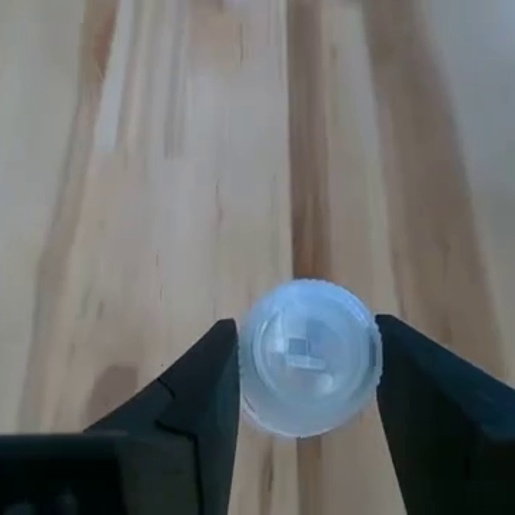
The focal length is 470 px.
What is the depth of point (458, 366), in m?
0.079
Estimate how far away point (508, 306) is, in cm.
19.9
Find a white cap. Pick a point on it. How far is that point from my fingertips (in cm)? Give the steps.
Where the fingertips would meet: at (309, 337), depth ≈ 10.9 cm
White cap: at (309, 341), depth ≈ 9.7 cm
Ahead = object depth − fingertip depth = 9.7 − 10.9 = -1.2 cm
Right of the fingertips ≈ -0.1 cm
Down from the fingertips ≈ -0.1 cm
Total distance = √(ahead² + right² + down²) = √((-1.2)² + (-0.1)² + (-0.1)²) = 1.2 cm
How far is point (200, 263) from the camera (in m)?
0.187
